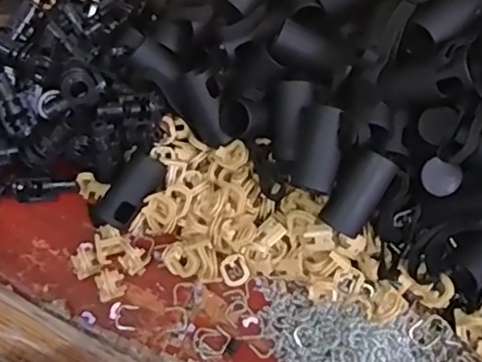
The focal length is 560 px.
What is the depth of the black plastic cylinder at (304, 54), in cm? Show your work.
Edge pixels: (275, 36), (345, 71)
Actual size ≈ 6.0 cm
Apparent size = √((345 − 275)² + (71 − 36)²) = 78 px
Depth = focal length × actual size ÷ apparent size = 560 × 6.0 ÷ 78 = 43.1 cm
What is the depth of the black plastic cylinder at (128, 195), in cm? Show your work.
Edge pixels: (153, 157), (97, 226)
Actual size ≈ 7.2 cm
Apparent size = √((153 − 97)² + (226 − 157)²) = 89 px
Depth = focal length × actual size ÷ apparent size = 560 × 7.2 ÷ 89 = 45.3 cm
